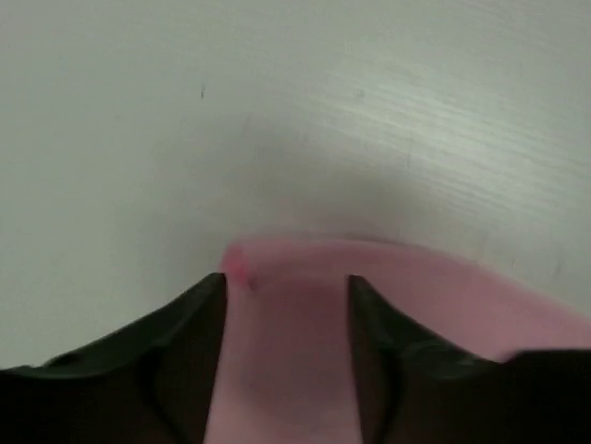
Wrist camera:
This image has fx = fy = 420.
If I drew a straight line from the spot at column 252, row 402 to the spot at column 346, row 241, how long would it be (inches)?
3.4 inches
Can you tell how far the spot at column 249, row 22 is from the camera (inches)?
7.3 inches
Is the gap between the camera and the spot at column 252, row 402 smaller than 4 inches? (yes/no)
No
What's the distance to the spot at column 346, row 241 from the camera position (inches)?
7.3 inches
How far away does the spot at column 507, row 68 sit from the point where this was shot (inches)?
6.6 inches
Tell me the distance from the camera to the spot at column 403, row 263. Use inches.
7.1 inches
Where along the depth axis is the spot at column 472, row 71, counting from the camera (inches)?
6.7 inches
